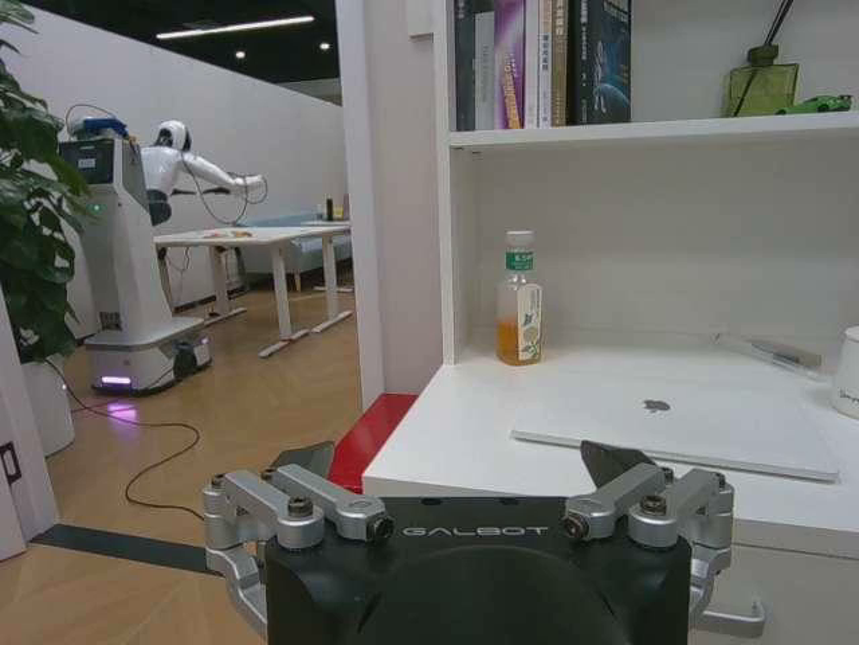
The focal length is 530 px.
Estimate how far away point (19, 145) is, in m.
1.76
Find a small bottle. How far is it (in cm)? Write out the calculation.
Location: (520, 296)
Edges: (519, 231), (519, 364)
Span in the image = 364 - 231 = 133 px
Actual span ≈ 18.6 cm
Depth = focal length × actual span / span in the image = 530 × 18.6 / 133 = 74.1 cm
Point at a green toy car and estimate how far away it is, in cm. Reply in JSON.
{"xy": [822, 104], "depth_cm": 61.0}
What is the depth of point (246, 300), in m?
4.60
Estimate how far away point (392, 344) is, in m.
1.04
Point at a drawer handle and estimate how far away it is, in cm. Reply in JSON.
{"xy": [714, 621], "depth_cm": 40.9}
